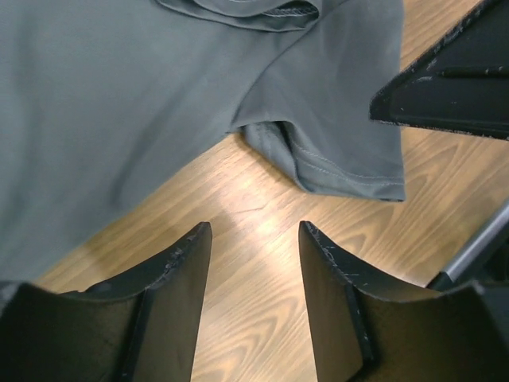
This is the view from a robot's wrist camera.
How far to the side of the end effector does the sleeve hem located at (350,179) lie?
right by 6.9 centimetres
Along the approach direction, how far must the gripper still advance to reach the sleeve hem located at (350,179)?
6.1 centimetres
